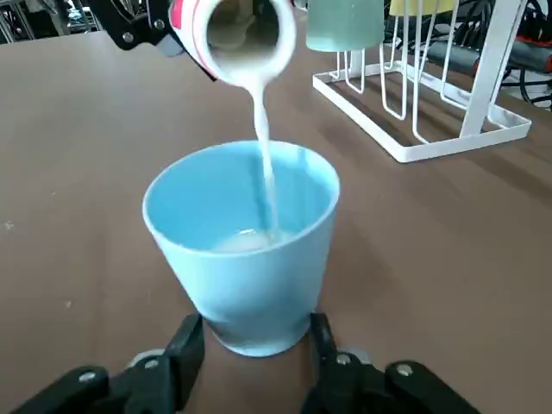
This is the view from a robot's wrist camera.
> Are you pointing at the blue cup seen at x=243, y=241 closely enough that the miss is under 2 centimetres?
no
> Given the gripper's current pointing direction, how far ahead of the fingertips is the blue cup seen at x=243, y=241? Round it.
About 2 centimetres.
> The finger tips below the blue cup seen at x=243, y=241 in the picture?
Yes.
